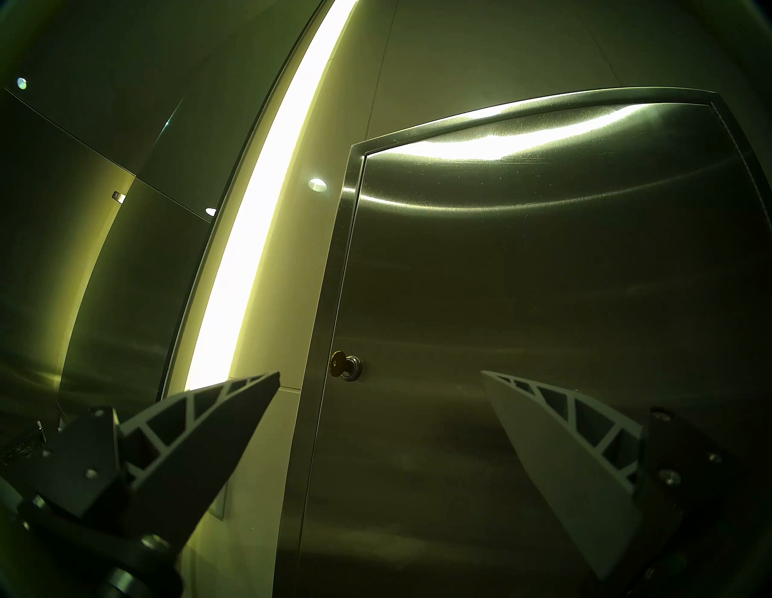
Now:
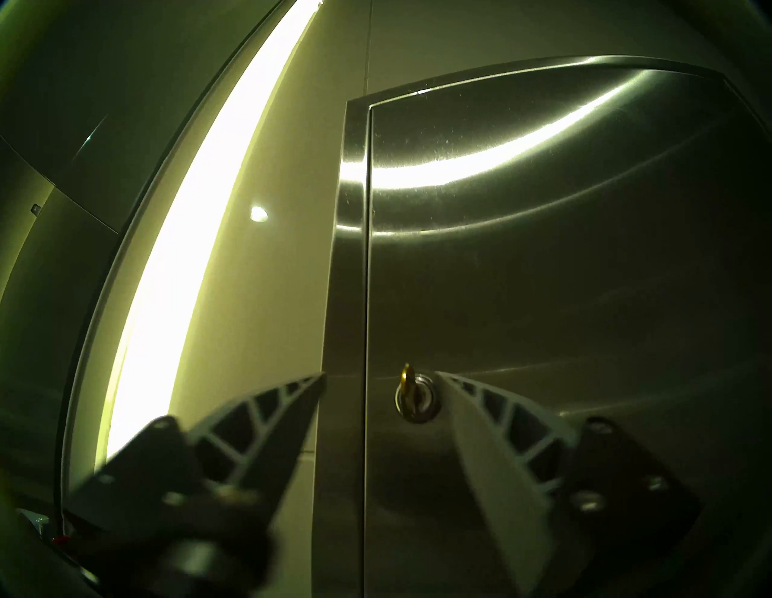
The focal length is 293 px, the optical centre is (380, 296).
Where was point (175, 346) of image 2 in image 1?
[236, 323]
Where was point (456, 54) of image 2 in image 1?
[442, 94]
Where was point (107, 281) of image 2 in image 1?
[194, 284]
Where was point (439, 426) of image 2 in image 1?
[358, 384]
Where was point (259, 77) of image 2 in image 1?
[295, 103]
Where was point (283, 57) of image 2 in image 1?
[316, 76]
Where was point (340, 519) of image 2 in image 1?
[307, 425]
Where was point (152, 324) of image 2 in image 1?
[223, 308]
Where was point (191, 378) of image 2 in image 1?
[245, 342]
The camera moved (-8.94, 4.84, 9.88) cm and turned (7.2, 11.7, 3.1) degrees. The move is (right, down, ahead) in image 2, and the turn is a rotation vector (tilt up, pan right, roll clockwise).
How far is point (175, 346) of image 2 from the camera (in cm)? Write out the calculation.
Same point in image 1: (236, 323)
Lens distortion: too large to triangulate
Estimated depth ≈ 20.7 cm
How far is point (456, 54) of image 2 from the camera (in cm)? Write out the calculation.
Same point in image 1: (442, 94)
Lens distortion: too large to triangulate
Estimated depth ≈ 27.5 cm
